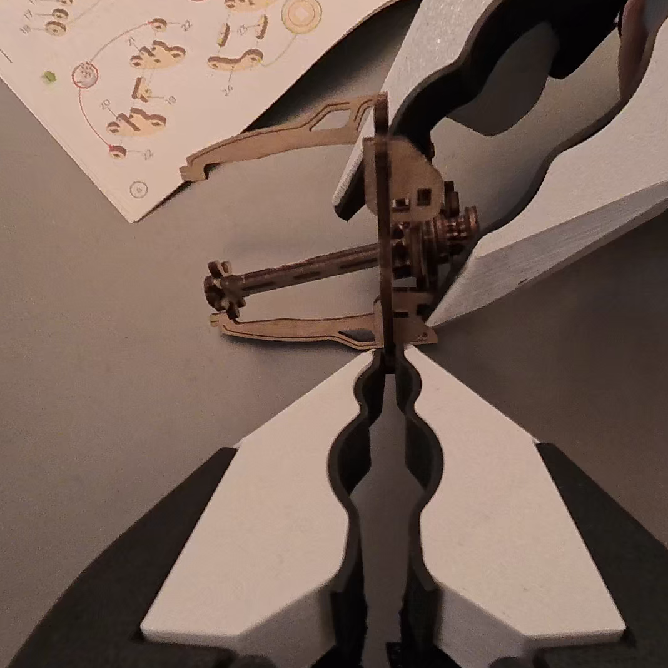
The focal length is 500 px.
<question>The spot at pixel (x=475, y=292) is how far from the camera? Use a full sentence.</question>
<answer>From where the picture was taken, the spot at pixel (x=475, y=292) is about 12.7cm away.</answer>
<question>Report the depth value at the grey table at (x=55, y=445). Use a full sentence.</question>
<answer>The image puts the grey table at (x=55, y=445) at a depth of 18.0cm.</answer>
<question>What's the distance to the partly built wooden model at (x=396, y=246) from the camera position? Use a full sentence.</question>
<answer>Along the camera's viewing axis, the partly built wooden model at (x=396, y=246) is 13.7cm out.</answer>
